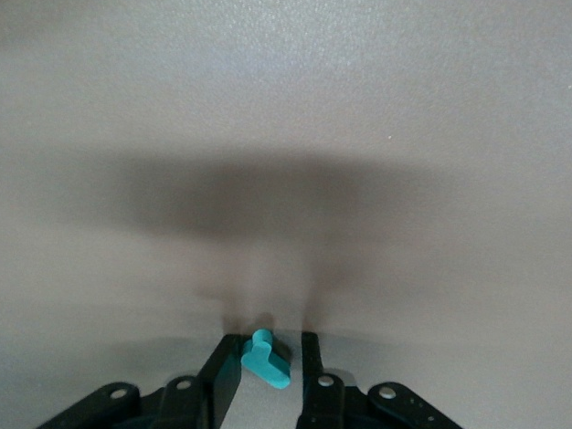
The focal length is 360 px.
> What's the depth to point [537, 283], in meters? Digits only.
0.148
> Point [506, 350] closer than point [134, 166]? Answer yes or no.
no
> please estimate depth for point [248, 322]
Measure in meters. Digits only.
0.150
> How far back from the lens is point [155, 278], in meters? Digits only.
0.143
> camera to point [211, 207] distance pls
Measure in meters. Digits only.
0.135
